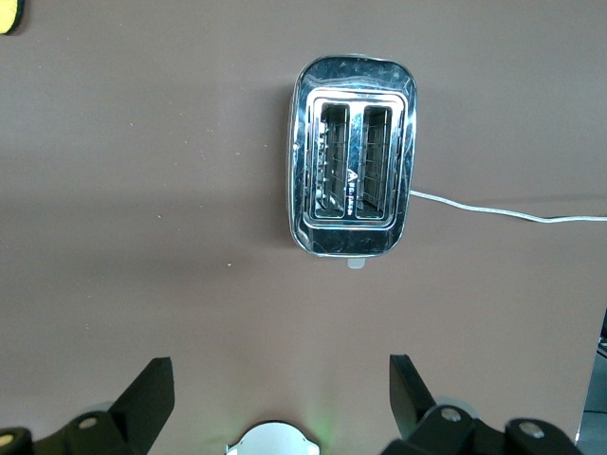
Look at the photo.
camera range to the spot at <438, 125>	62.8 centimetres.
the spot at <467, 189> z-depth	65.8 centimetres.
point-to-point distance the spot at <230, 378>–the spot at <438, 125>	60.6 centimetres.
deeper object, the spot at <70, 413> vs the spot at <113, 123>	The spot at <70, 413>.
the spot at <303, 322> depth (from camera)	69.5 centimetres.
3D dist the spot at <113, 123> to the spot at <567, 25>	76.5 centimetres.
